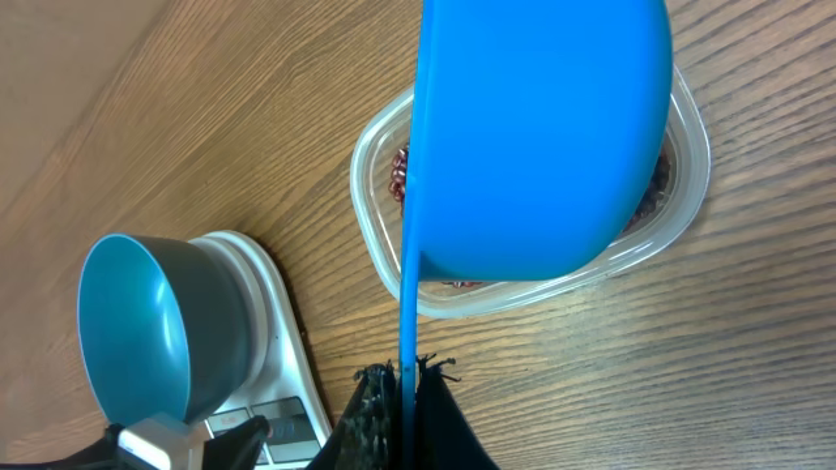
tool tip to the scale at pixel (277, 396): 0.305 meters
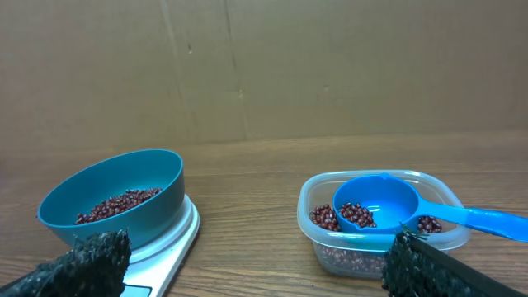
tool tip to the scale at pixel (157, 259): 0.270 meters
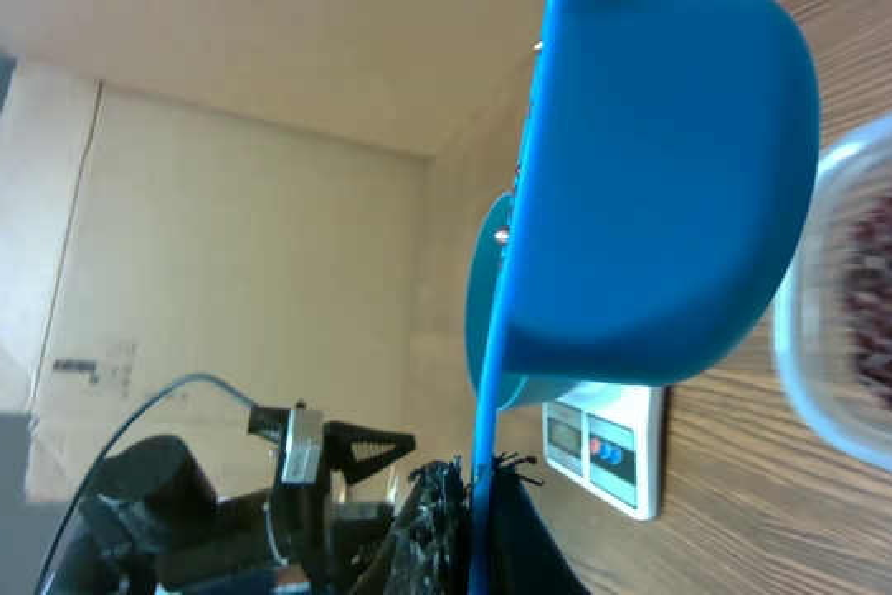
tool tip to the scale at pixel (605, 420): 0.327 meters
